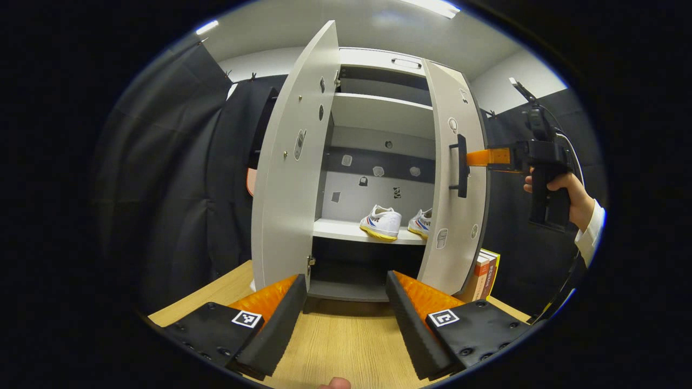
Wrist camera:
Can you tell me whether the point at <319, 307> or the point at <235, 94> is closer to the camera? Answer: the point at <319, 307>
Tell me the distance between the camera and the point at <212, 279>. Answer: 643 mm
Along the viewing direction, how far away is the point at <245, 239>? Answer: 834 mm
